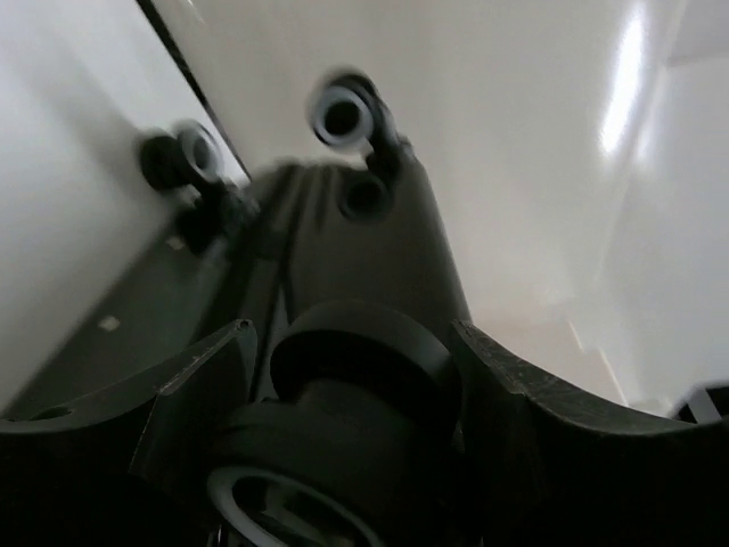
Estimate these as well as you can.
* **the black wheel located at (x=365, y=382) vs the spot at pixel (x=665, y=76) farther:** the spot at pixel (x=665, y=76)
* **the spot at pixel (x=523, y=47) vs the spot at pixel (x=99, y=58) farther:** the spot at pixel (x=523, y=47)
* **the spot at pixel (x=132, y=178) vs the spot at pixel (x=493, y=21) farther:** the spot at pixel (x=493, y=21)
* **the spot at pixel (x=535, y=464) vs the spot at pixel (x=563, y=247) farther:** the spot at pixel (x=563, y=247)
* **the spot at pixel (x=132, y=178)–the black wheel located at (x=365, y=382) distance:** 32.3 cm
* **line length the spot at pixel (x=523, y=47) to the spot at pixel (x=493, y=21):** 5.0 cm
